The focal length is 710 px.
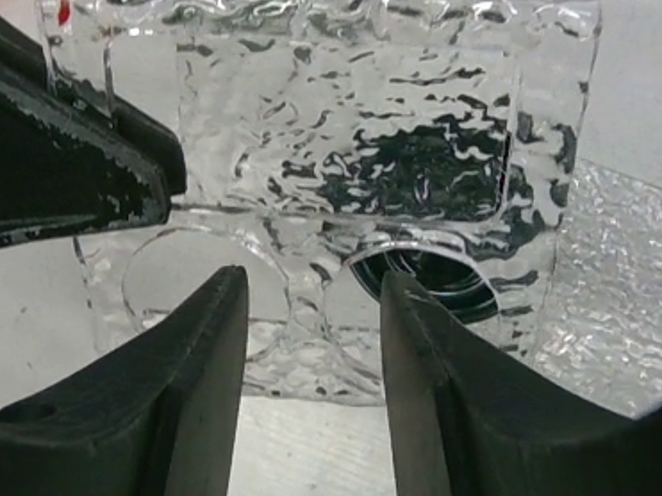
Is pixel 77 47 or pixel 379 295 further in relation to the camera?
pixel 379 295

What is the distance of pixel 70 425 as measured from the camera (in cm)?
7.0

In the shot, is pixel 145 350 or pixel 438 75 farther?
pixel 438 75

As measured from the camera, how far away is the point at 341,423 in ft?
1.251

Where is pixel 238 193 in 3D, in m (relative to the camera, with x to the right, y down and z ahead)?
(-0.019, -0.011, 0.141)

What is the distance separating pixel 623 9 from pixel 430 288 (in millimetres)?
290

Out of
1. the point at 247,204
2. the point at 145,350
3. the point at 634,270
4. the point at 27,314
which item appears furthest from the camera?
the point at 27,314

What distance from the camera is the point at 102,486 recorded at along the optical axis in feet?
0.177

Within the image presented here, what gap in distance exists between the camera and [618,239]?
362 millimetres

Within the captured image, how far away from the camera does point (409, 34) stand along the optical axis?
118 mm

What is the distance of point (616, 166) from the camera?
364 millimetres

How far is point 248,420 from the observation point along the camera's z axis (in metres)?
0.390

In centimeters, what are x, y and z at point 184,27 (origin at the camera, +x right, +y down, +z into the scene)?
(-2.6, -3.9, 12.3)

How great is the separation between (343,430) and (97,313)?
0.791 feet

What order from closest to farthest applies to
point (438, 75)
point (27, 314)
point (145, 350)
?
point (145, 350) → point (438, 75) → point (27, 314)

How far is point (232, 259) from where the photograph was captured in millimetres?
150

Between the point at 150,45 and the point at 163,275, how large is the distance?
0.052 meters

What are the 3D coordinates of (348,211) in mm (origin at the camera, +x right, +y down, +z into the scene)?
(4, -7, 140)

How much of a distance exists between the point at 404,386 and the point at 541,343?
28.1 centimetres

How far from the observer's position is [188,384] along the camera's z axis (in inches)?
3.40

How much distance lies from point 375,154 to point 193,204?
0.040m

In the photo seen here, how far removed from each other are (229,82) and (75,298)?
31.4 cm
